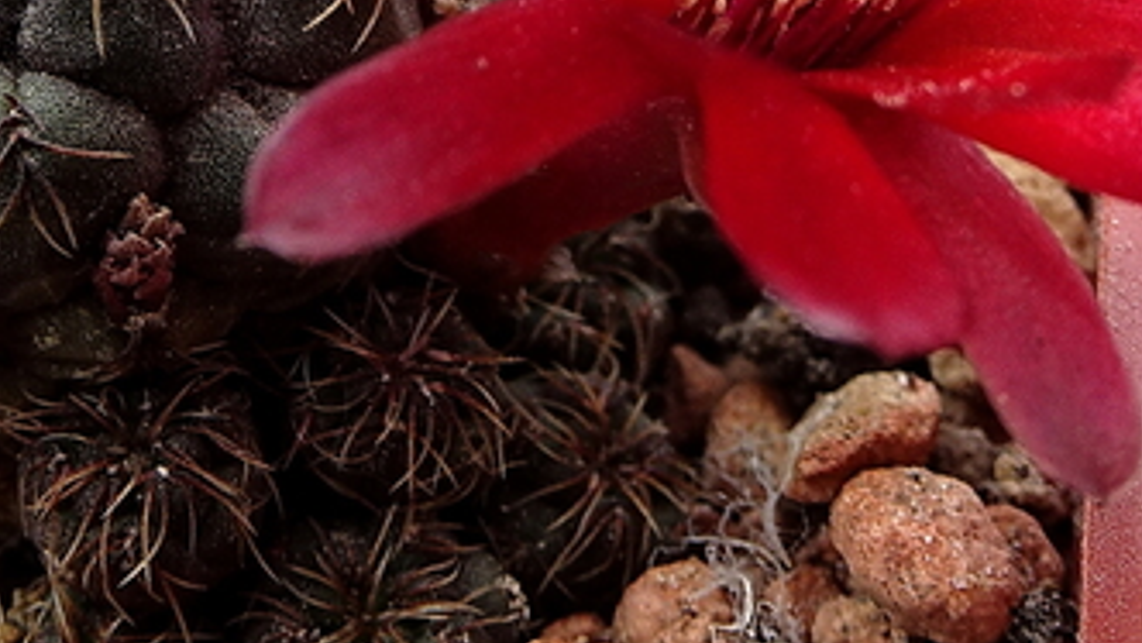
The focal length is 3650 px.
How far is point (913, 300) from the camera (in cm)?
9.9
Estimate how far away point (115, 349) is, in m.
0.113
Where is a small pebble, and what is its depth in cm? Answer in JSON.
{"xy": [927, 555], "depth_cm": 11.8}
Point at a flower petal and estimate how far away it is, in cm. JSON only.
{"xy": [448, 122], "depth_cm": 10.0}
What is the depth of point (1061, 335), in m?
0.103
